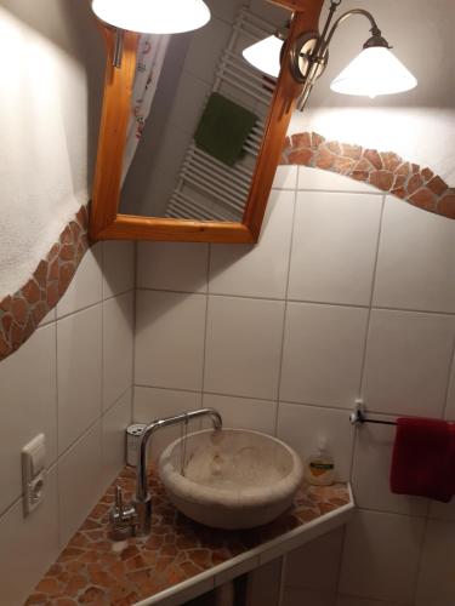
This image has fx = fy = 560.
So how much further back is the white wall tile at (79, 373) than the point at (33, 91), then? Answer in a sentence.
The white wall tile at (79, 373) sits 29 centimeters further back.
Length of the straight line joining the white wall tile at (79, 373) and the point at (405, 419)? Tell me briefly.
Close to 97 centimeters.
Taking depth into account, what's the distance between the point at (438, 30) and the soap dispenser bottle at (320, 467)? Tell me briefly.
Straight line: 133 centimeters.
